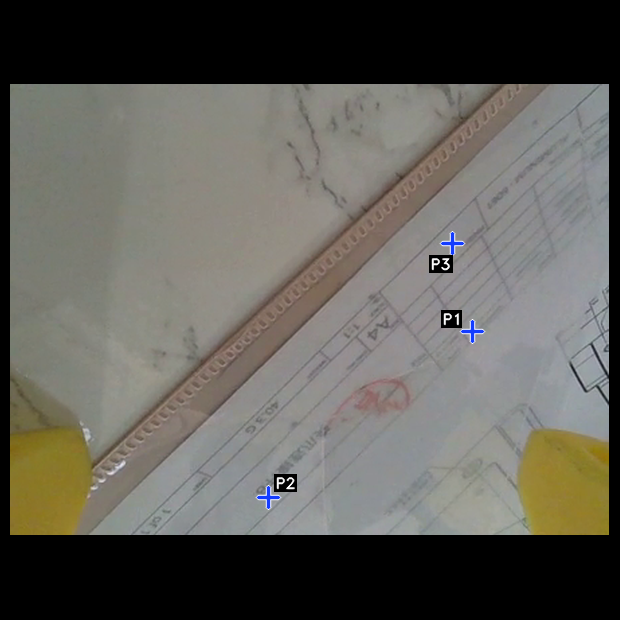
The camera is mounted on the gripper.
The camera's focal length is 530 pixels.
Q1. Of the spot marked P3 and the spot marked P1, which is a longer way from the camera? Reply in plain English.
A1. I think the spot marked P1.

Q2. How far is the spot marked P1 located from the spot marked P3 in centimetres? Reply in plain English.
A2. ~3.0 centimetres

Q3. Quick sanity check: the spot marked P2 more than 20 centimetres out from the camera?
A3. no

